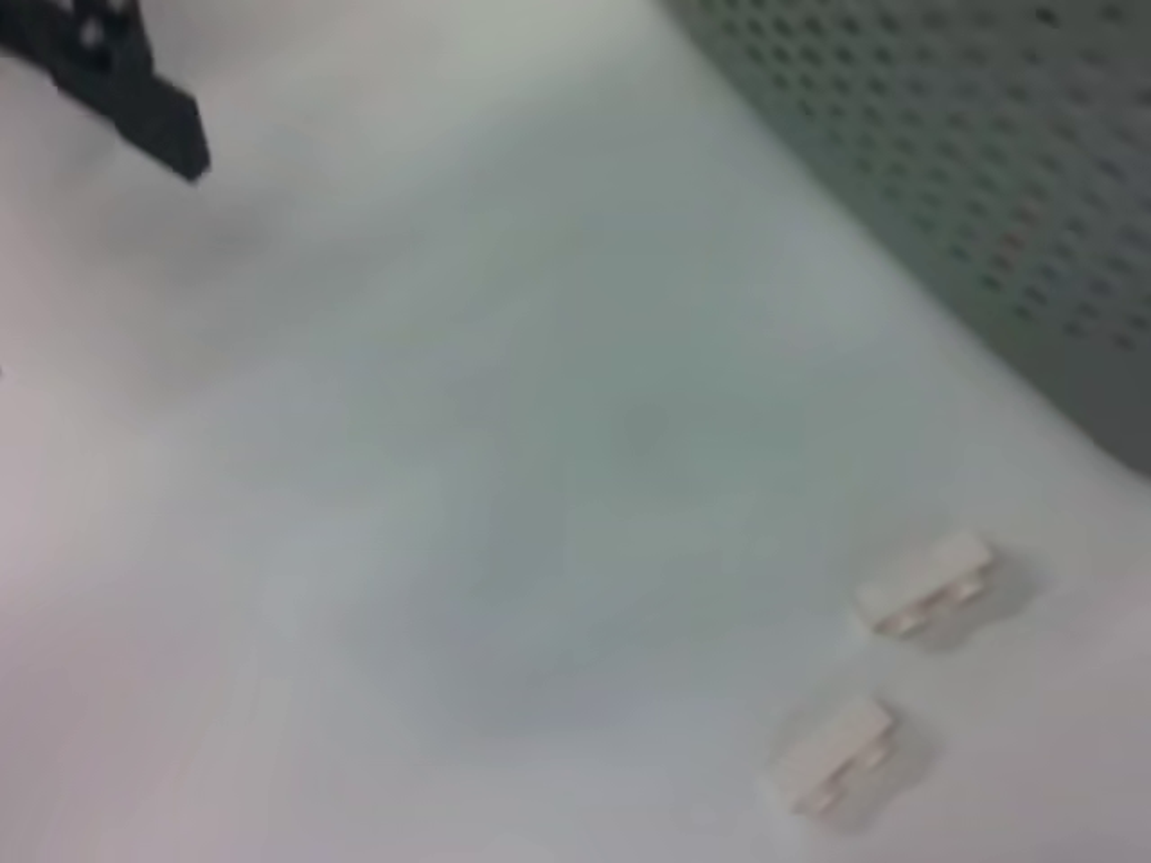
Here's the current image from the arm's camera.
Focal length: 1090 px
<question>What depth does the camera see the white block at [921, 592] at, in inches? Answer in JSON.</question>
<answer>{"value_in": 10.4}</answer>
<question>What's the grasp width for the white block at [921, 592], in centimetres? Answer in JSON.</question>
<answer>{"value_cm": 1.3}</answer>
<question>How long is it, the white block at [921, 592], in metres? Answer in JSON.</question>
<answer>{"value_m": 0.034}</answer>
